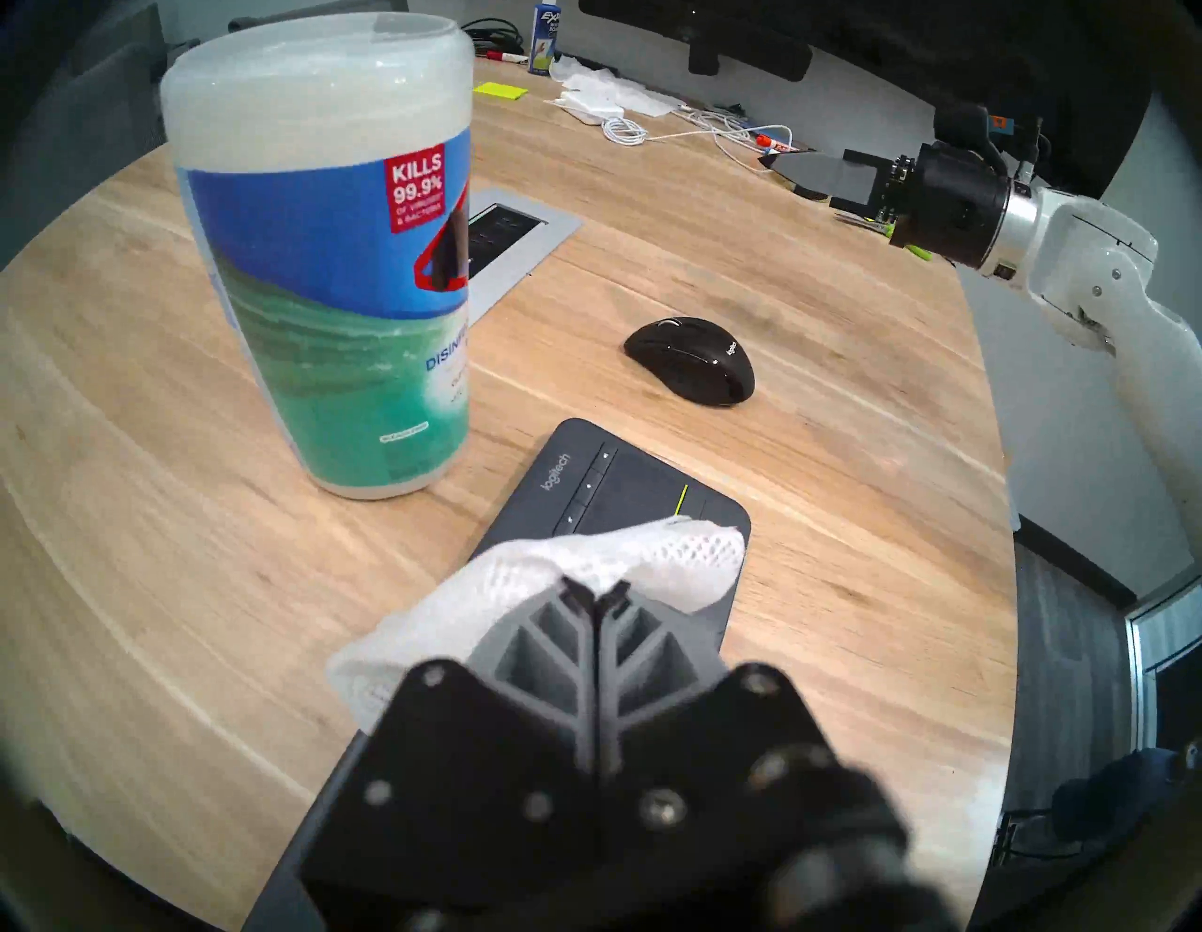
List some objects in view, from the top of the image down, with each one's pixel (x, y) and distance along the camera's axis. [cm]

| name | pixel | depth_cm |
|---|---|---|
| white cable | [624, 131] | 67.4 |
| disinfecting wipes container | [322, 163] | 11.0 |
| black computer mouse | [699, 361] | 33.5 |

